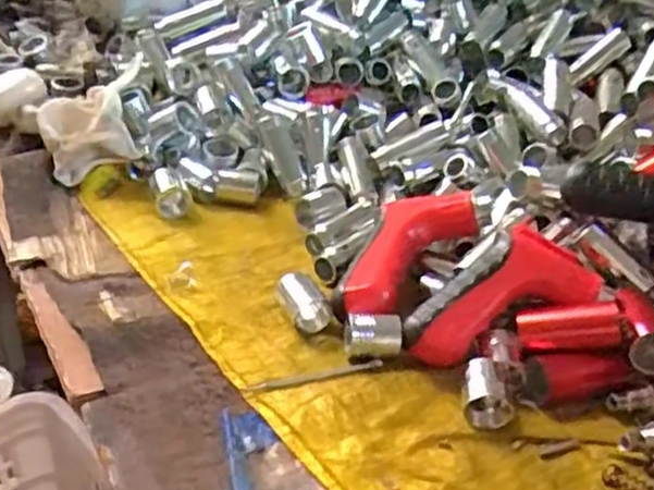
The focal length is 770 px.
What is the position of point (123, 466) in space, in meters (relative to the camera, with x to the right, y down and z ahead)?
(-0.109, 0.119, 0.409)

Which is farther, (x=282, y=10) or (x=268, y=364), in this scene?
(x=282, y=10)

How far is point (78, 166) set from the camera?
620 mm

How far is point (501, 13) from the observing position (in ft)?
2.597

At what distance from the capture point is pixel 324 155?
0.665 metres

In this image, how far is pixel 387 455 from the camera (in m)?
0.431

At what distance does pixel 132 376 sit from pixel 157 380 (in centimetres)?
1.6

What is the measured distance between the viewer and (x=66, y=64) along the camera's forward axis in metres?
0.768

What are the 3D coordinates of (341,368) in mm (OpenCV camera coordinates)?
(9, 78, 486)

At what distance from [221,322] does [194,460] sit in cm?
11.6

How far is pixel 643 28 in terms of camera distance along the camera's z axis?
2.517ft

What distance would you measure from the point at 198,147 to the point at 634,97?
39.0cm

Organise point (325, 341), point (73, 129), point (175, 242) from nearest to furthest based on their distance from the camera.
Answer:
point (325, 341)
point (175, 242)
point (73, 129)

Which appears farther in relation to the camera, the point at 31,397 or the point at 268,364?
the point at 31,397

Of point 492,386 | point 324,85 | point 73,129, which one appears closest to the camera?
point 492,386

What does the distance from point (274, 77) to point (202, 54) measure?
6.9 cm

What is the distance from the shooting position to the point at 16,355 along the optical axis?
1063 millimetres

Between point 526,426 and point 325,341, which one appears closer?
point 526,426

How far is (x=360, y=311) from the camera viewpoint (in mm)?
507

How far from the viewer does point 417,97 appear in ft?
2.410

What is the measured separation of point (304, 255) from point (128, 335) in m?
0.161

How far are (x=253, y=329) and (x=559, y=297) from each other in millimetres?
201

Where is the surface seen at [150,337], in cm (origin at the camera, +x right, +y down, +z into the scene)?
(-11.2, 5.9, 48.9)
